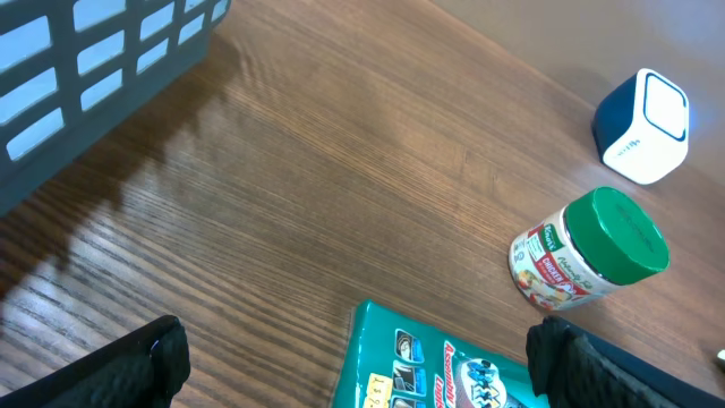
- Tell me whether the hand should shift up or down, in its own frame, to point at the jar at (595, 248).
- You'd move down.
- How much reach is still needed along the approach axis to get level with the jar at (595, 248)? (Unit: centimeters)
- The jar at (595, 248) is 13.0 cm ahead.
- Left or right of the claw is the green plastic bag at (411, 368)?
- That's right.
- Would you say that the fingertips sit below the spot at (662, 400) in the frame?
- No.
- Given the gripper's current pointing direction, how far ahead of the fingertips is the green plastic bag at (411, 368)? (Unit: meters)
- Roughly 0.068 m ahead of the tips.
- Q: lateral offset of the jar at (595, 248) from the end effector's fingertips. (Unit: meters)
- That's 0.151 m to the right.
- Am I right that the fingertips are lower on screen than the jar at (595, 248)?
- Yes.
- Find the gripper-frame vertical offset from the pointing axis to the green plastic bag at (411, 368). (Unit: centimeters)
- It's 9.5 cm down in the gripper's frame.
